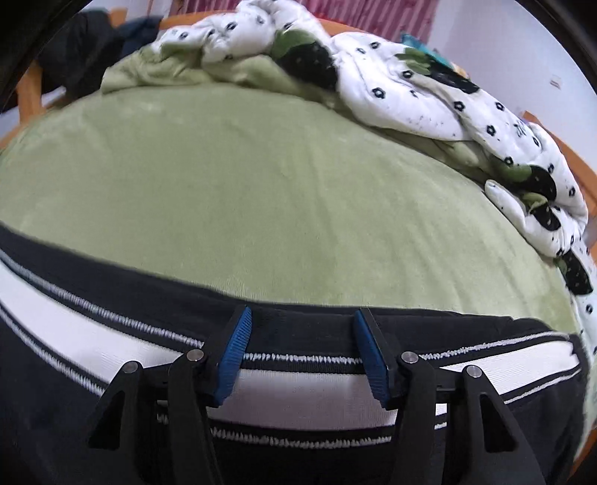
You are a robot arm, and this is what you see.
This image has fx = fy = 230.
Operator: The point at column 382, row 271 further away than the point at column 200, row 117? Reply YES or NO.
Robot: NO
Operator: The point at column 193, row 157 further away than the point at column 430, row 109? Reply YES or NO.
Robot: NO
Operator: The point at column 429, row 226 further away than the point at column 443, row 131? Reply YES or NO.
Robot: NO
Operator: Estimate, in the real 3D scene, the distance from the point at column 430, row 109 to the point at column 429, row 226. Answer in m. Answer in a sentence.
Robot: That's roughly 0.307 m.
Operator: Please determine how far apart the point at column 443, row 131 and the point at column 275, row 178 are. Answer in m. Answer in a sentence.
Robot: That's roughly 0.387 m.
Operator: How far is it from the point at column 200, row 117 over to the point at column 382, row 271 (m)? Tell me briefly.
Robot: Just about 0.306 m.
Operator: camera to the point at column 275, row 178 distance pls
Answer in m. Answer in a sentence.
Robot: The depth is 0.198 m.
